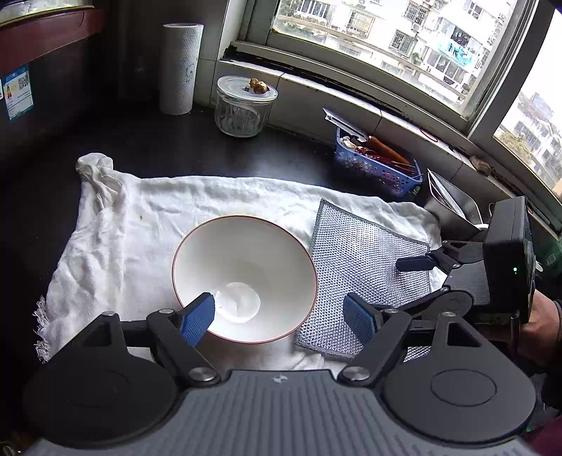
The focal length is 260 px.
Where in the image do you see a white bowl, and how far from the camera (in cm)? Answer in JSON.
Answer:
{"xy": [246, 277], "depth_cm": 24.8}

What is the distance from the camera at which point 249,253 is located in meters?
0.243

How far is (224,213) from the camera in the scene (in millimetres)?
316

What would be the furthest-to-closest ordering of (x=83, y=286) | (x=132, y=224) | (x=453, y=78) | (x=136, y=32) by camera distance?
(x=453, y=78)
(x=136, y=32)
(x=132, y=224)
(x=83, y=286)

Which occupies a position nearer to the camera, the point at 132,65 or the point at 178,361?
the point at 178,361

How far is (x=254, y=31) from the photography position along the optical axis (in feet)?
1.440

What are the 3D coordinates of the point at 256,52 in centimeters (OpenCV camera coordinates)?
(-4.6, -36.8, 44.0)

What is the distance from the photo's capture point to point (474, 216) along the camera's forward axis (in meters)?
0.414

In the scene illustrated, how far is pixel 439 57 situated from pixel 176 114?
0.574 metres

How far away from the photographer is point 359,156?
39.0cm

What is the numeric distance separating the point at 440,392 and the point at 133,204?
0.330 m

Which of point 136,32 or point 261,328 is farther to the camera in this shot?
point 136,32

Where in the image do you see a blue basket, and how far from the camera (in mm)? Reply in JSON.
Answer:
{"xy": [376, 165], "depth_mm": 395}

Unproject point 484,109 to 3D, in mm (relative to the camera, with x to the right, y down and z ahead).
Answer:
(450, -272, 395)

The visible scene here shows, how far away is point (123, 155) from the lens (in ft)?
1.109

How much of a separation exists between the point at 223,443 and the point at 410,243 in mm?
388

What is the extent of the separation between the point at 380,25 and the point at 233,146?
413 millimetres

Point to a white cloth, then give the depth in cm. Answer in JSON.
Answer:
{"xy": [123, 228], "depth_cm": 25.1}

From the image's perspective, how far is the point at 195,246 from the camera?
0.699ft

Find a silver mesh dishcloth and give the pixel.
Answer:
(362, 270)

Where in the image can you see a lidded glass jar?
(244, 105)

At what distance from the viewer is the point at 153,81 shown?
16.26 inches

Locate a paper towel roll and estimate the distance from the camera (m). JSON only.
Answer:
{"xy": [181, 68], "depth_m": 0.374}
